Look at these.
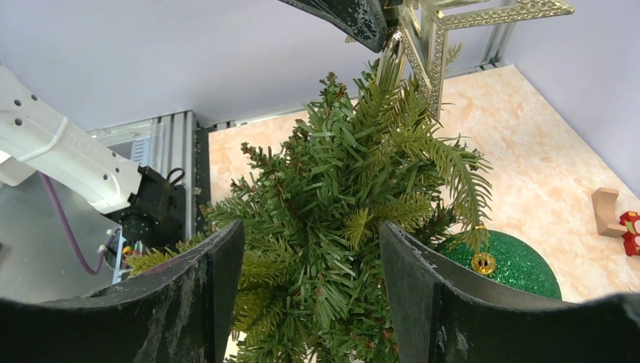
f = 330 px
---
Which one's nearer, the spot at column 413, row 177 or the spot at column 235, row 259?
The spot at column 235, row 259.

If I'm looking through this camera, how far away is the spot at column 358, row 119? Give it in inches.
6.5 inches.

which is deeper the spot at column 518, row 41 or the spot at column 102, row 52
The spot at column 518, row 41.

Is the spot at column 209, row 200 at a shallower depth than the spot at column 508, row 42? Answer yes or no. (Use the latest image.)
Yes.

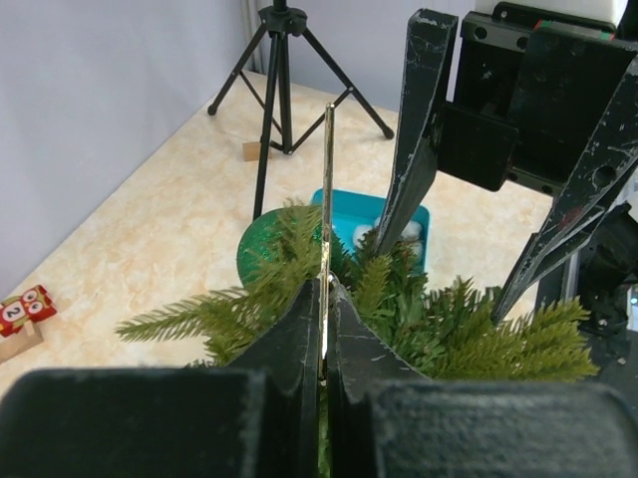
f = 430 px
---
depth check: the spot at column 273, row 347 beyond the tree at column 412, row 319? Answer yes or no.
No.

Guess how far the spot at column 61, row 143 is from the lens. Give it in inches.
24.7 inches.

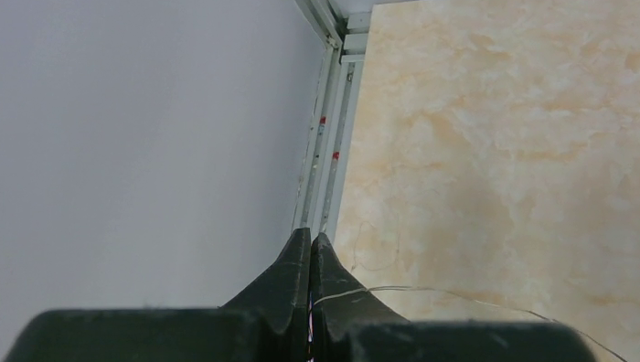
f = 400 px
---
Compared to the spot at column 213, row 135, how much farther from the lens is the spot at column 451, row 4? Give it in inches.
3.9 inches.

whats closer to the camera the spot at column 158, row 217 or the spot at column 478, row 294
The spot at column 158, row 217.

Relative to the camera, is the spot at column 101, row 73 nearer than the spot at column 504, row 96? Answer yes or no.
Yes.

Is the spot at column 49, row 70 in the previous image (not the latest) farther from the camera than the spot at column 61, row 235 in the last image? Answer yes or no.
Yes.

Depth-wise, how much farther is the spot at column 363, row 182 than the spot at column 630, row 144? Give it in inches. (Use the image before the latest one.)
24.1 inches.

